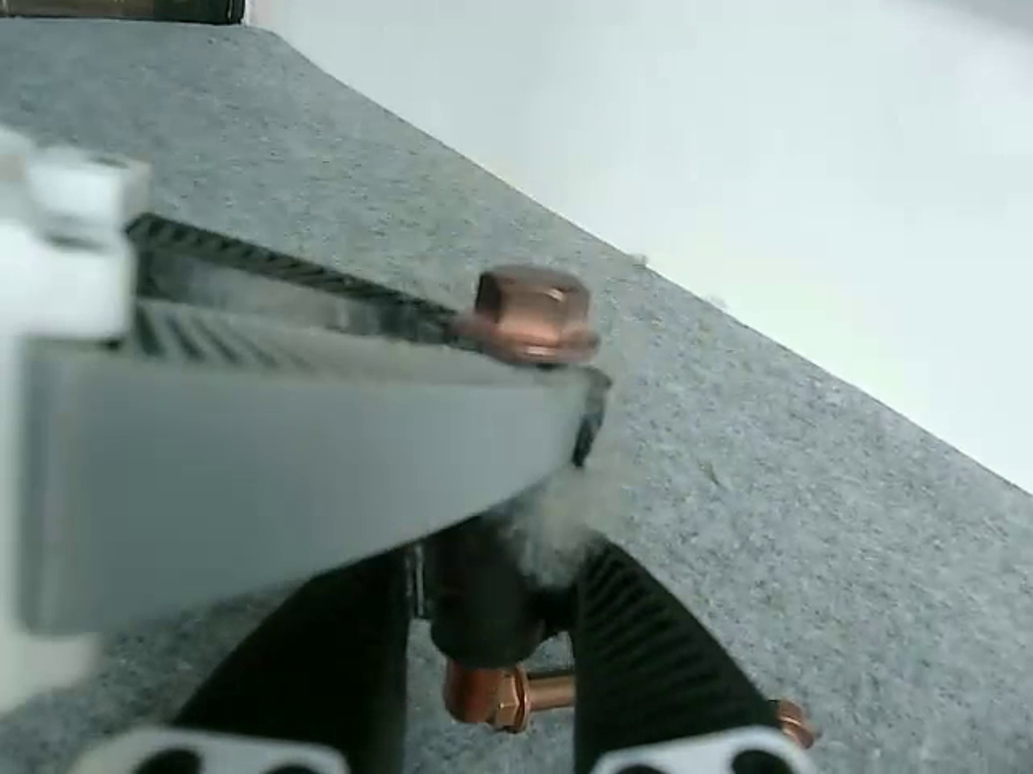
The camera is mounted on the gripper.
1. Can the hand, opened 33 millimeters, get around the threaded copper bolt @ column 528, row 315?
yep
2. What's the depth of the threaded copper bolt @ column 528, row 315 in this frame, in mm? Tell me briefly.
About 96 millimeters from the camera.
